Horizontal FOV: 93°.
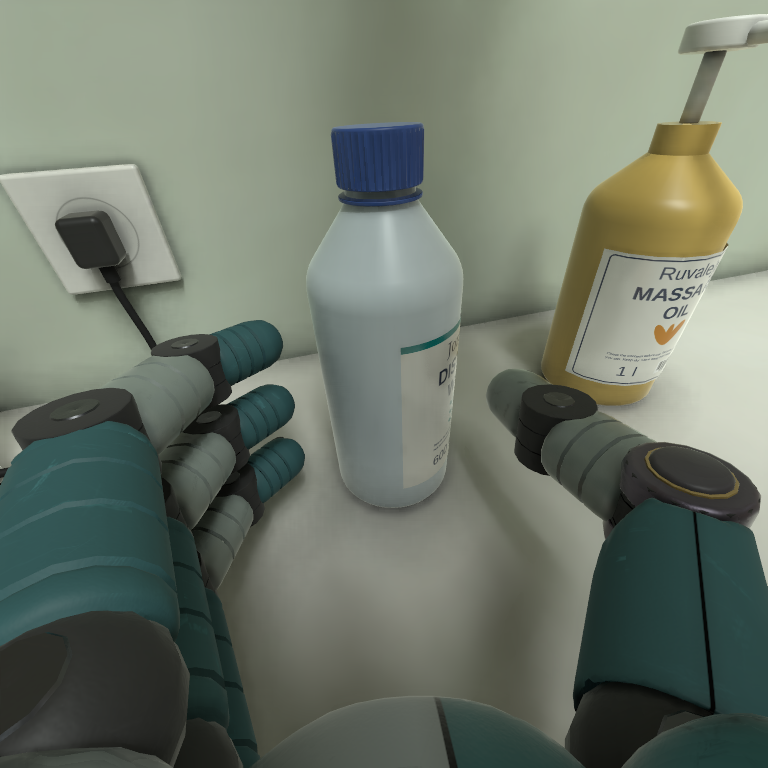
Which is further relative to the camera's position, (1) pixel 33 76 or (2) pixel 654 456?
(1) pixel 33 76

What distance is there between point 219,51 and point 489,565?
362 millimetres

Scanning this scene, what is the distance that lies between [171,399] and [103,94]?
0.808ft

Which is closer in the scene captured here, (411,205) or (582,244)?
(411,205)

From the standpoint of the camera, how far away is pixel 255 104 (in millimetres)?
257

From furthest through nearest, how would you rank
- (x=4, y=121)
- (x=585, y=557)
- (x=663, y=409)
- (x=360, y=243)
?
(x=663, y=409) → (x=4, y=121) → (x=585, y=557) → (x=360, y=243)

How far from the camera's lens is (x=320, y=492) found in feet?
0.813

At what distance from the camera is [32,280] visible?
282 mm

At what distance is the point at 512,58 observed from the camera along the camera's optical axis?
0.282 m

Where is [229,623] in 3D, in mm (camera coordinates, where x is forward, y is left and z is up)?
(187, 80, -124)

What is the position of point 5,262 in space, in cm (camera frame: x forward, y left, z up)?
(27.1, 28.3, 9.1)

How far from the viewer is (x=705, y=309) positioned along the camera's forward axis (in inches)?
16.68

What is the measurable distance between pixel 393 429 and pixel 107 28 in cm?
29.5

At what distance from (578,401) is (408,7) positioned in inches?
11.38

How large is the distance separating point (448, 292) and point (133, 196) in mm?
253

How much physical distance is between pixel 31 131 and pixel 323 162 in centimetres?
18.9

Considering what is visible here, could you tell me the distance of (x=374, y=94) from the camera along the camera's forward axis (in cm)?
27.2

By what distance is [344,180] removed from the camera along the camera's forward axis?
14.1 cm

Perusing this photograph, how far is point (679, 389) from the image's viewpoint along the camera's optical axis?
0.315 metres

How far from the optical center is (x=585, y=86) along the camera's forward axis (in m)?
0.307

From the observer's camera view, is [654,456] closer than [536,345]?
Yes

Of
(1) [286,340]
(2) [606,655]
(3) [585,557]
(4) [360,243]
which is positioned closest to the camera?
(2) [606,655]

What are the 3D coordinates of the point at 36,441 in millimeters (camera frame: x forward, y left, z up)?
(92, 88, -15)
